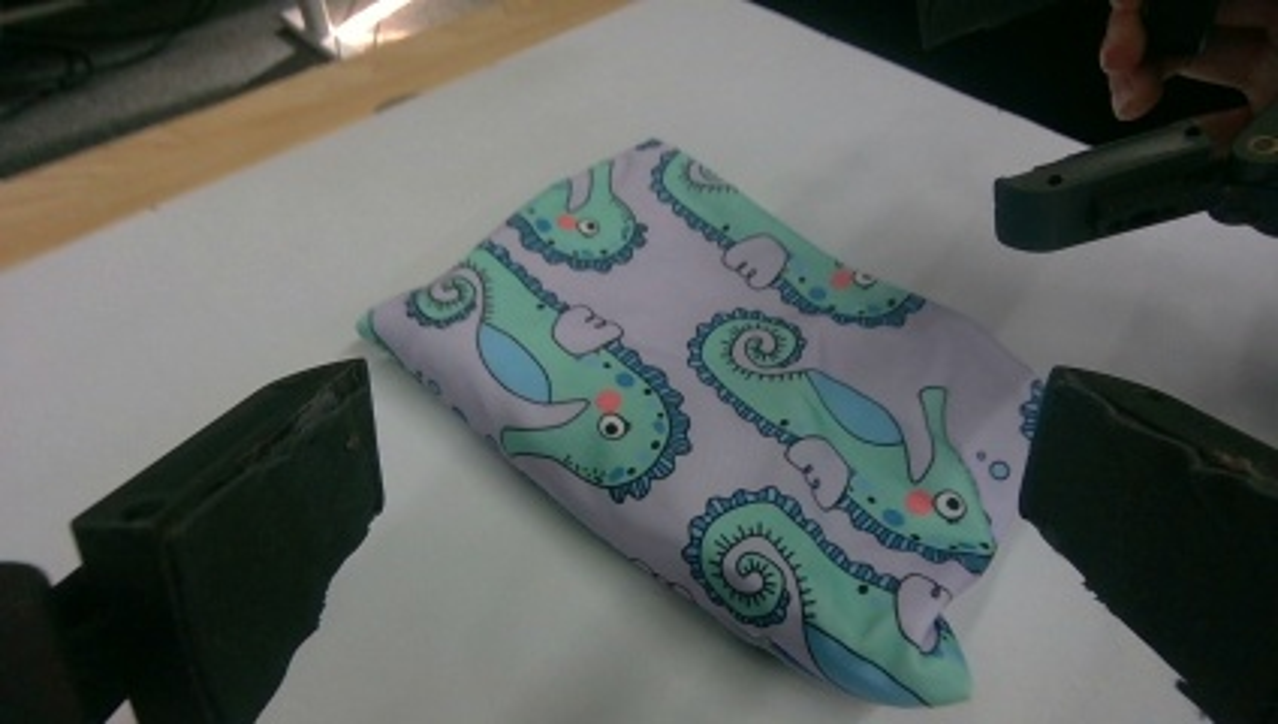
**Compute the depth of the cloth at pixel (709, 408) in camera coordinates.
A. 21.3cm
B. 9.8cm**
A. 21.3cm

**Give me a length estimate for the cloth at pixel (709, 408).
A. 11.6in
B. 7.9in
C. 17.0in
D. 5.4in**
B. 7.9in

